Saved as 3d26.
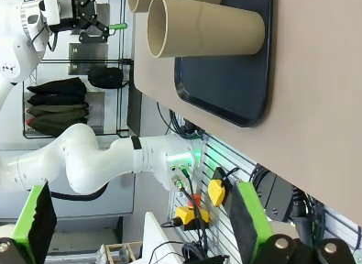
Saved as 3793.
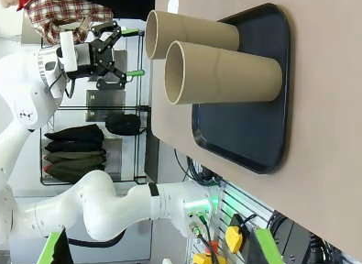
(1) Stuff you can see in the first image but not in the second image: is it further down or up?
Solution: down
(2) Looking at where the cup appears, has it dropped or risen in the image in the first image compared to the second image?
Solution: risen
